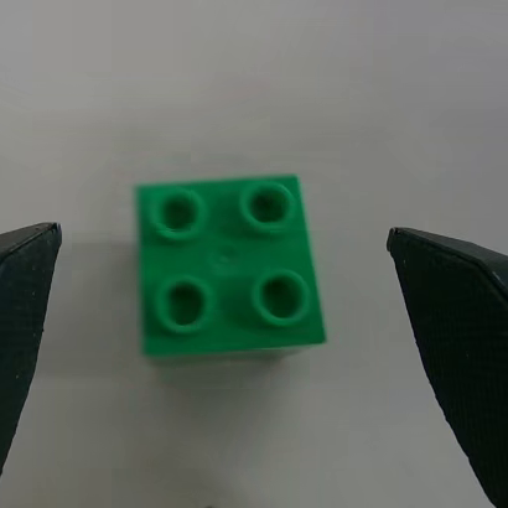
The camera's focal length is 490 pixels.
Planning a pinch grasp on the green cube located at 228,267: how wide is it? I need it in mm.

approximately 35 mm

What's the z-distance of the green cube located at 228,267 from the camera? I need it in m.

approximately 0.099 m

